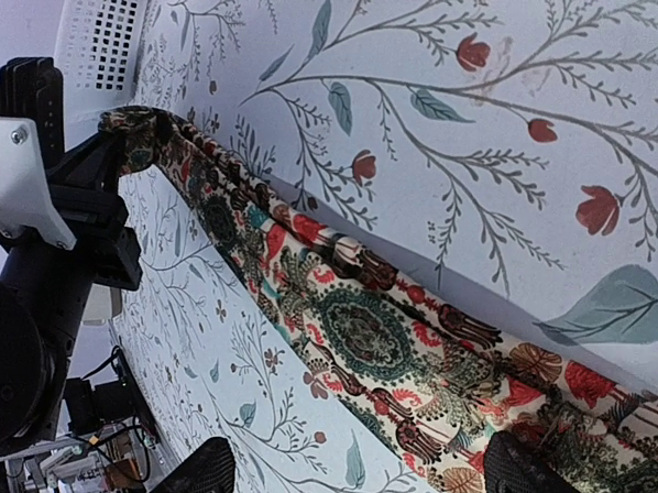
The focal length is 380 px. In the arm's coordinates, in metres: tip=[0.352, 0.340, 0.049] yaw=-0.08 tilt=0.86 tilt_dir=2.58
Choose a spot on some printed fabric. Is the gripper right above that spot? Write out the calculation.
Printed fabric: pixel (434, 379)
Where the gripper would land: (415, 420)
Offset right in the image ≈ 0.007 m
Offset up in the image ≈ 0.017 m
Image right, in the arm's axes = (cos(yaw), sin(yaw)) = (cos(-0.08), sin(-0.08)) = (0.997, -0.080)
Image up, in the arm's axes = (-sin(yaw), cos(yaw)) = (0.080, 0.997)
Move = offset right × image right + offset up × image up = 0.007 × (0.997, -0.080) + 0.017 × (0.080, 0.997) = (0.008, 0.016) m
Goal = tip + move = (0.352, 0.340) + (0.008, 0.016) = (0.360, 0.356) m
Distance to move = √(0.008² + 0.016²) = 0.018 m
Lined up (within 0.02 m)? 0.018 < 0.02, so yes
